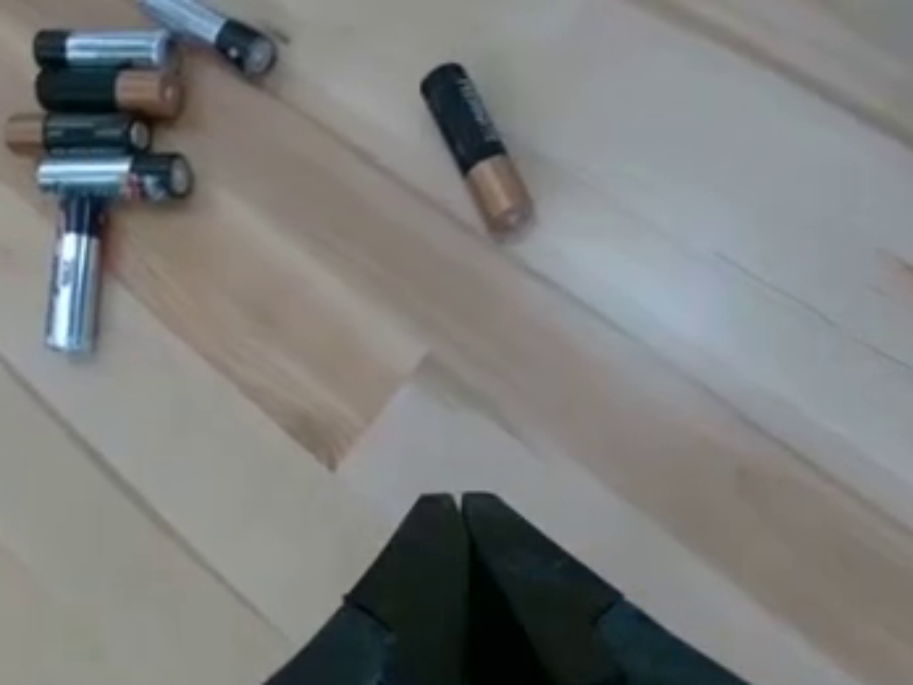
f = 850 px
**Question:** Suppose a camera move to centre the copper-topped battery at 74,90 is too large. Which side of centre will the copper-topped battery at 74,90 end up on, right or left?
**Answer:** Right

**Question:** Suppose the picture is rotated 270 degrees clockwise. Is the dark battery at 45,135 then in the top or bottom half?
**Answer:** Bottom

**Question:** Could the gripper sweep through the whole right half of the photo and hit the copper-topped battery at 74,90?
**Answer:** No

**Question:** The dark battery at 45,135 lands on which side, left or right, if the image is flipped side-to-side?
**Answer:** Right

